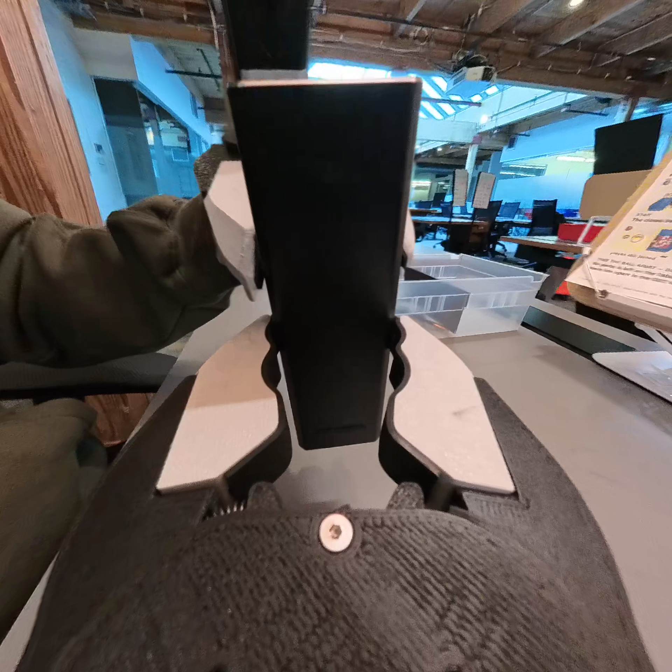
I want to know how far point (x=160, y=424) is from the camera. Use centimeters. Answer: roughly 7.4 cm
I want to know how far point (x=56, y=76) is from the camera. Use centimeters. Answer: roughly 63.0 cm
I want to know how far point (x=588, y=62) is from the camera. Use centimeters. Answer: roughly 469.3 cm
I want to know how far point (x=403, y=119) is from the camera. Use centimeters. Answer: roughly 7.6 cm
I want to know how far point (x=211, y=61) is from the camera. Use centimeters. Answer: roughly 493.9 cm
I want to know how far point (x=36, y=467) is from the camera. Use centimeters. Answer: roughly 19.4 cm
